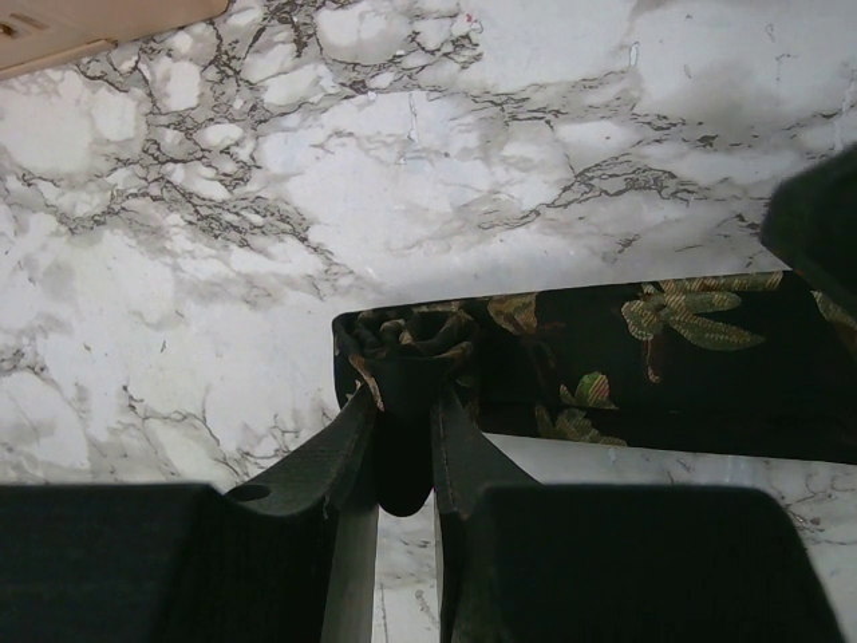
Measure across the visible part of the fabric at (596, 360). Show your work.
Real size ≈ 4.9 cm
Edges: (591, 442), (602, 287)
Size in pixels = √((602 − 591)² + (442 − 287)²) = 155 px
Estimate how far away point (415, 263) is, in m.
0.191
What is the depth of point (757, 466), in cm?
15.4
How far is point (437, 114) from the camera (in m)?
0.183
